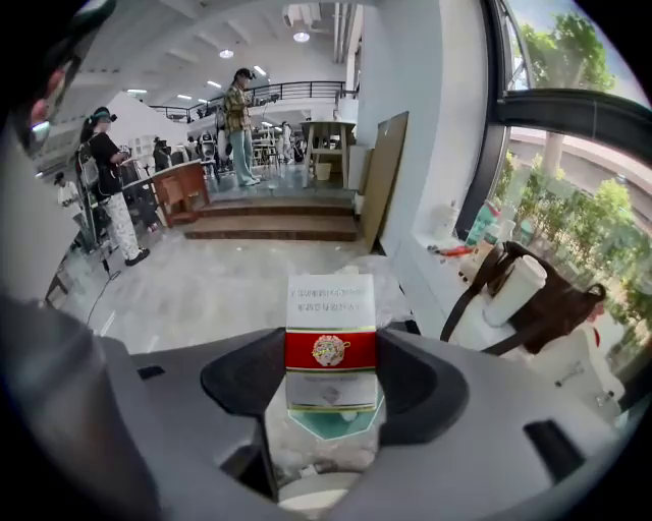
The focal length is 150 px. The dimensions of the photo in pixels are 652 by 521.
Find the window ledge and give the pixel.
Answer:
(433, 270)

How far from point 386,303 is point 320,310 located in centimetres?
42.0

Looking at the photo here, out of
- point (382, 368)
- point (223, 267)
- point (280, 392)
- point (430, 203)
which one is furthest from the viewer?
point (223, 267)

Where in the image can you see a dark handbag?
[546,296]

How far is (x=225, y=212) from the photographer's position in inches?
56.41

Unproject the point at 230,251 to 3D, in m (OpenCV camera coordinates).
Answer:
(-0.814, -0.039, 1.108)

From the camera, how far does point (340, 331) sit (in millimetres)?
84

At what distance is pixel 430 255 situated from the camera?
524mm

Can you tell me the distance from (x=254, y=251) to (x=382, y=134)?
53.84 inches

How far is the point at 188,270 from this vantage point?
907mm

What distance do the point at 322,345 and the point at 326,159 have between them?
2.586m

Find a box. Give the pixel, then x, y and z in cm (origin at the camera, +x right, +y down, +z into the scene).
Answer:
(329,304), at (-0.2, 2.9, 9.0)

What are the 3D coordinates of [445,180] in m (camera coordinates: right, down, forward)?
(0.474, -0.318, 0.518)

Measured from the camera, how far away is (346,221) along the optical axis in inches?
56.06

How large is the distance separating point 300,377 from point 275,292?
0.826 meters

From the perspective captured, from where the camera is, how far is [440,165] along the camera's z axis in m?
0.486

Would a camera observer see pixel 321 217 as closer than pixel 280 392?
No

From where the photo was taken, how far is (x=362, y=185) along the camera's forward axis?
1508mm

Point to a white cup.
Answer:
(513, 287)

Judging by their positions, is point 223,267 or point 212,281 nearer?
point 212,281

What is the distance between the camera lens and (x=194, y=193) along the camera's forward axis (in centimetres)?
139.5
